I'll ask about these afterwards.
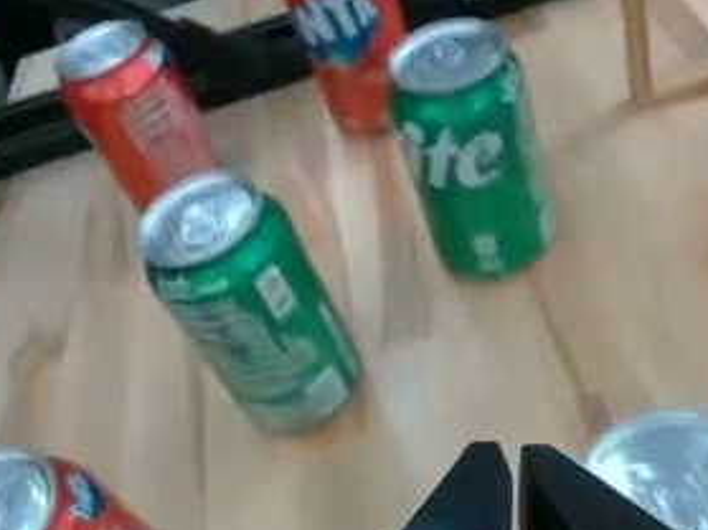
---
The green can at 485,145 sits 37.0 cm from the camera.
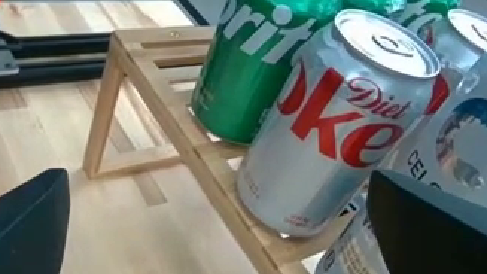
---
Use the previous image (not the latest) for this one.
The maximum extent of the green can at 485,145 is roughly 12.8 cm.
